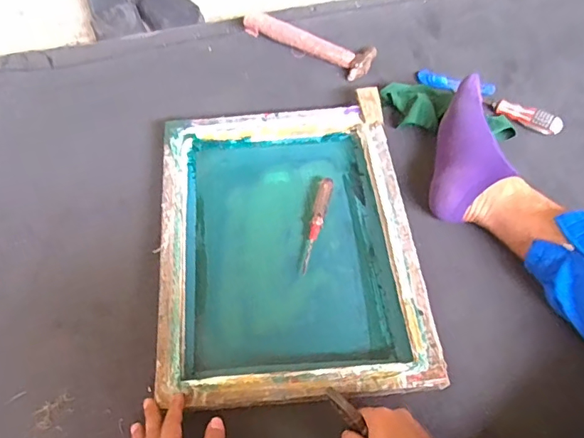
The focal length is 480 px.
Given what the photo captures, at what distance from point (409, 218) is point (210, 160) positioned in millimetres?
330

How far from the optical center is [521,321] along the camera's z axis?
62.8cm

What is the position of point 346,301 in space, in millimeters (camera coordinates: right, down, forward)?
(76, 115, 670)

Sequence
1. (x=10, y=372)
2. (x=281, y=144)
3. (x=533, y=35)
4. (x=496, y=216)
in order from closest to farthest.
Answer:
1. (x=10, y=372)
2. (x=496, y=216)
3. (x=281, y=144)
4. (x=533, y=35)

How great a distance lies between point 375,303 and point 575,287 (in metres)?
0.241

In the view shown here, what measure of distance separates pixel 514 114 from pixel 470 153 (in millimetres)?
184

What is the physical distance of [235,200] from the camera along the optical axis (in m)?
0.745

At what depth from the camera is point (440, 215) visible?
716mm

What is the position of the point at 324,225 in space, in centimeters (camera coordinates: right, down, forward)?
(4.9, 0.9, 72.4)

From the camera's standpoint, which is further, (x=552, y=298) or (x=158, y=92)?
(x=158, y=92)

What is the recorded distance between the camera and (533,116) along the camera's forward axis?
0.811 meters

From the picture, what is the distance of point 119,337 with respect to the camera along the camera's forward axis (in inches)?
25.03

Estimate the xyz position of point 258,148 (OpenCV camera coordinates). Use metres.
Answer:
(-0.057, -0.118, 0.798)

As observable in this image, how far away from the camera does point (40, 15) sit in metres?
1.041

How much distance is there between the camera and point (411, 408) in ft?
2.025

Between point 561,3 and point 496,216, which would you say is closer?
point 496,216

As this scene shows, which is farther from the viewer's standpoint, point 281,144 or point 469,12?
point 469,12

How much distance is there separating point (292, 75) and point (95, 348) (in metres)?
0.590

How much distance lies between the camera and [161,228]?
68.9 centimetres

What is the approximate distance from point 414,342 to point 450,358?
55 mm

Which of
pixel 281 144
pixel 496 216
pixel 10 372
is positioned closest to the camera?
pixel 10 372

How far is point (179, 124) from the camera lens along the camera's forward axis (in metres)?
0.781

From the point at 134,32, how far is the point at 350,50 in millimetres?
446
